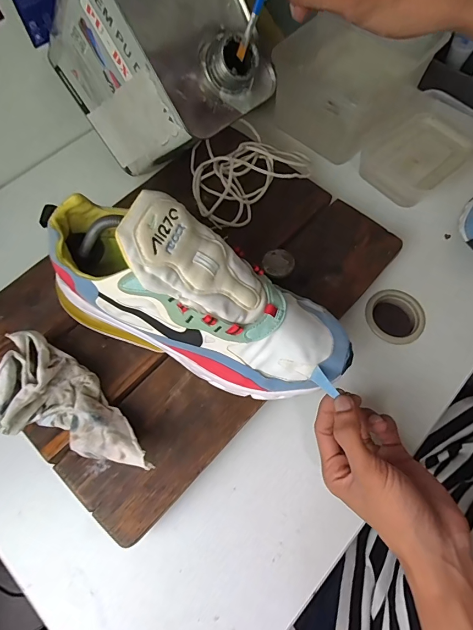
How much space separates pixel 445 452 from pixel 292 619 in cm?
24.1

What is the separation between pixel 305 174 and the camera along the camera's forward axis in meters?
0.453

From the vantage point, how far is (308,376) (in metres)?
0.305

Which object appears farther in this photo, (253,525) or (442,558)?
(253,525)

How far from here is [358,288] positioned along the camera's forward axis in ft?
1.287

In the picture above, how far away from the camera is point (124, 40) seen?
11.31 inches

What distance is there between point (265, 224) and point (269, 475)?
27.3cm

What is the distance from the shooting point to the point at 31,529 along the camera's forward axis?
0.337 meters

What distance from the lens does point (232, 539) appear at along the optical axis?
339 mm

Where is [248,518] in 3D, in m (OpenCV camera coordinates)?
(0.011, 0.193, 0.345)

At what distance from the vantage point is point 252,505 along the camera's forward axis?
0.350 metres

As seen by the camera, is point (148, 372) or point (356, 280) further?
point (356, 280)

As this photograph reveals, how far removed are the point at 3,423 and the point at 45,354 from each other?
6.6 cm

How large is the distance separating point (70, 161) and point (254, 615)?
1.849ft

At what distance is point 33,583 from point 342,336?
0.350m

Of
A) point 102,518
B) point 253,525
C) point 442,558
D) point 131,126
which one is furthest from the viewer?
point 131,126

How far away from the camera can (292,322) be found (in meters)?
0.298

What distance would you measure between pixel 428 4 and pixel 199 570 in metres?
0.447

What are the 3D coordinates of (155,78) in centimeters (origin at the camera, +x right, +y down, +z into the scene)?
(-6.3, -18.6, 28.5)

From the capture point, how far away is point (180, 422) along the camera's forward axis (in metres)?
0.332

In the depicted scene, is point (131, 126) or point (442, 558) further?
point (131, 126)

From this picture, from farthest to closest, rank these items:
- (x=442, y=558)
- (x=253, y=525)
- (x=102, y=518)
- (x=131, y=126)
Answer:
(x=131, y=126) → (x=253, y=525) → (x=102, y=518) → (x=442, y=558)

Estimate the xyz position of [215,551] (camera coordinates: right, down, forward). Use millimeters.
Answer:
(-19, 219, 335)
